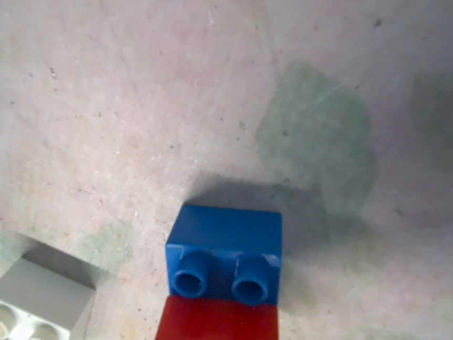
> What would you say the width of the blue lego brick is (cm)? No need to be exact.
3
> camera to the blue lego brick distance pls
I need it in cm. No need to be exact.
9
